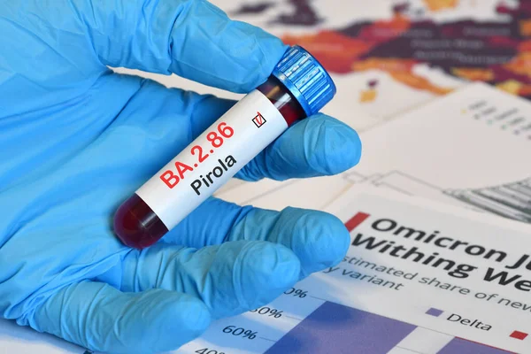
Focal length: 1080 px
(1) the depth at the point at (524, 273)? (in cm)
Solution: 32.4 cm
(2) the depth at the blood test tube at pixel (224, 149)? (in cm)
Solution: 29.9 cm
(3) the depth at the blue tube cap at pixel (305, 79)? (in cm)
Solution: 30.1 cm
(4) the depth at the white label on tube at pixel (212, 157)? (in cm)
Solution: 29.9 cm
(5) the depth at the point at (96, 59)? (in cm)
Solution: 31.6 cm
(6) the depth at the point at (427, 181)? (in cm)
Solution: 37.5 cm
